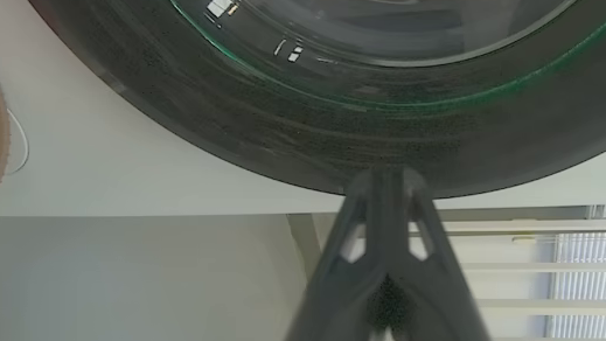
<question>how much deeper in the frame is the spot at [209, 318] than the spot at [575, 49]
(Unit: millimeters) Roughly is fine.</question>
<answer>About 860 mm.</answer>
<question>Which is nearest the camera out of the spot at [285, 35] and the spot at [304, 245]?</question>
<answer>The spot at [285, 35].</answer>
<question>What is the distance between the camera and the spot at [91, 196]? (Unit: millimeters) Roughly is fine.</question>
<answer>About 558 mm.</answer>
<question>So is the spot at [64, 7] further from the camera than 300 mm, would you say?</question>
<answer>Yes.</answer>
